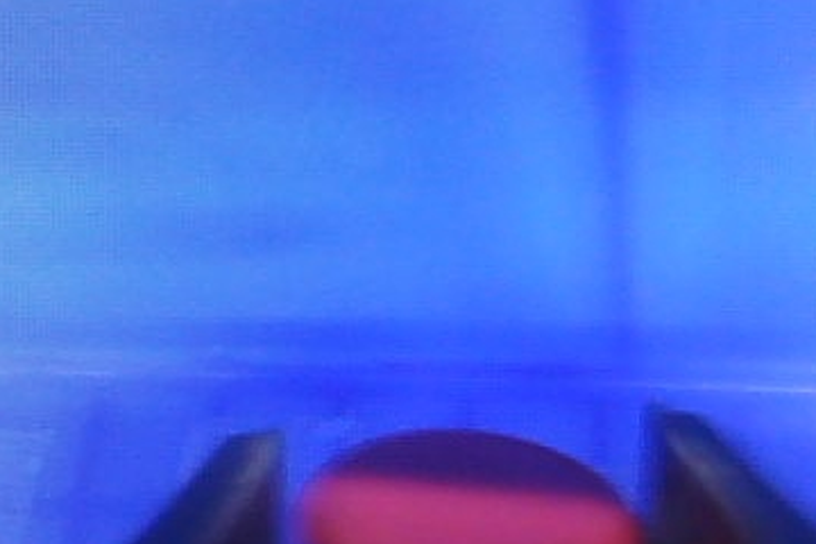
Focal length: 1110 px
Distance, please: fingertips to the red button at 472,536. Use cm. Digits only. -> 1.4
